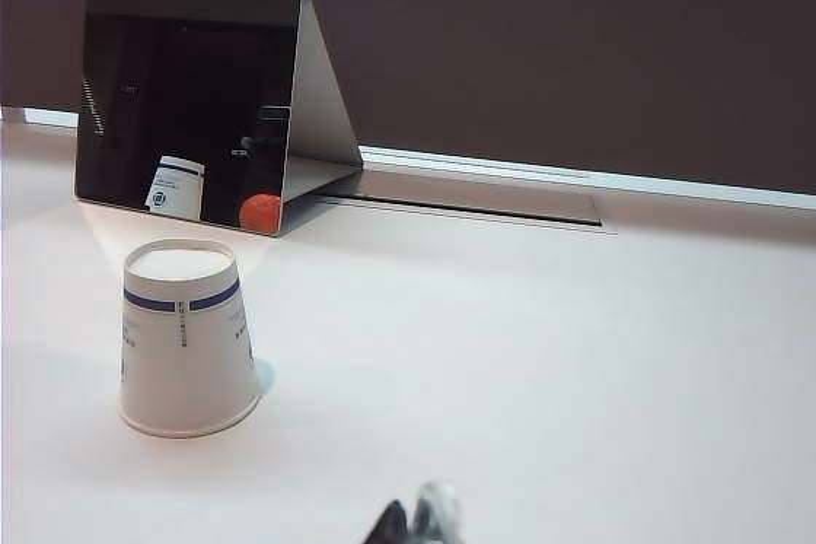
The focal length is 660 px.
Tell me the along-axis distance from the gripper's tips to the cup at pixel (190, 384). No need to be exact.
19cm

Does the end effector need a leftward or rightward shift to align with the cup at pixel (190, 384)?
left

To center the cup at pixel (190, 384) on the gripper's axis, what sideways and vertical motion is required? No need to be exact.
left 14cm and down 15cm

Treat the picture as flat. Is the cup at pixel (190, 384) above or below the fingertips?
above

